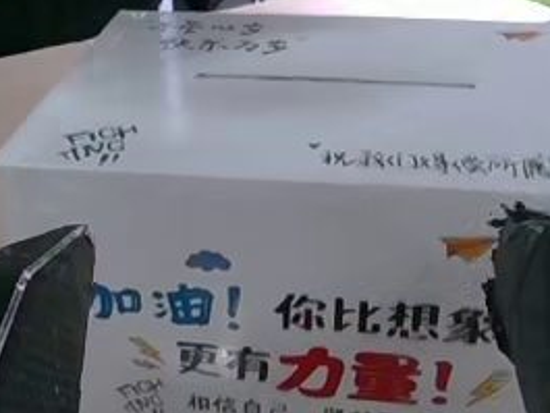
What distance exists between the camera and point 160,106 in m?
0.227

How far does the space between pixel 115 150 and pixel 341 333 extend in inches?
2.95

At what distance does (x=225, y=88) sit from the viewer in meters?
0.236

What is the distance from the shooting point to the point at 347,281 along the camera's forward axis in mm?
208

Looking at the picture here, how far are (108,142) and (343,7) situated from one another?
541 mm

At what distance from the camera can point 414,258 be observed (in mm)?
202

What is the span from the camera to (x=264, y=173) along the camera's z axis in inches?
7.80

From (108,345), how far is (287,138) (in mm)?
77

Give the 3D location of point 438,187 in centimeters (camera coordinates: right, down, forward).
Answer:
(3.7, -0.4, 19.3)

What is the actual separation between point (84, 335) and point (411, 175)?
4.55 inches

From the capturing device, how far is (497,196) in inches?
7.56

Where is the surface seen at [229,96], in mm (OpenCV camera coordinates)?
(-13, -31, 232)

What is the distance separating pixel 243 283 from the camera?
0.212m

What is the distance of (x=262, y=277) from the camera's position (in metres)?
0.211

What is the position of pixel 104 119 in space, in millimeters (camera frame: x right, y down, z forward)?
(-46, -24, 220)

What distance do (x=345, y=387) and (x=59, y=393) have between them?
5.93 inches

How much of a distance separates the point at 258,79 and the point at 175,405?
0.321 feet

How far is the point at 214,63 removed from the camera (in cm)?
25.3
